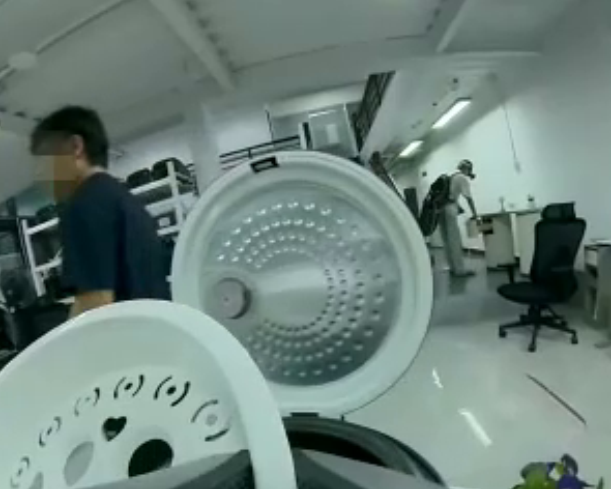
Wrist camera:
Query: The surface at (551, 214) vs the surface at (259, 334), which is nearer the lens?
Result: The surface at (259, 334).
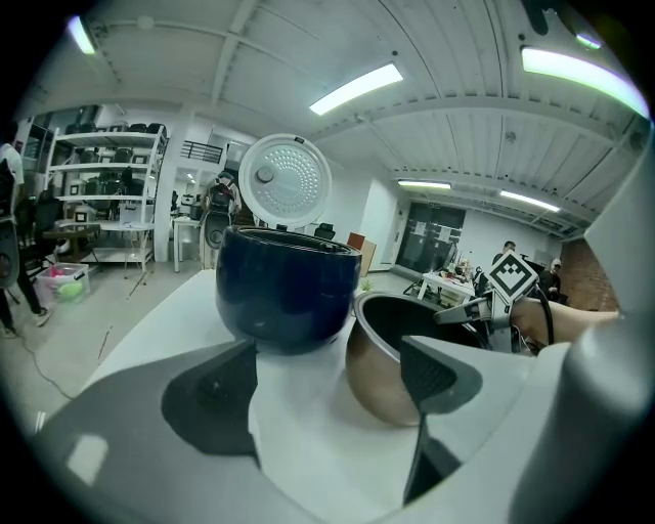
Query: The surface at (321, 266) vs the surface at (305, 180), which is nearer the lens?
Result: The surface at (321, 266).
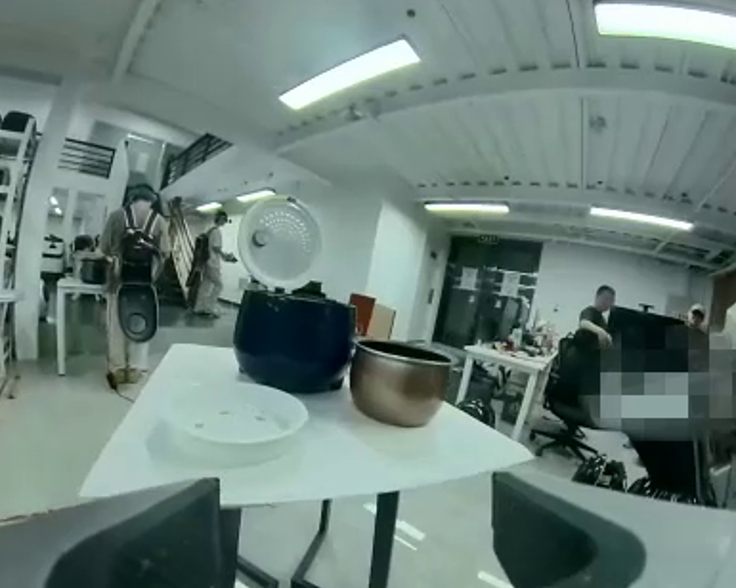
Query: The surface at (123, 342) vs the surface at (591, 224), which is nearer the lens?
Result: The surface at (123, 342).
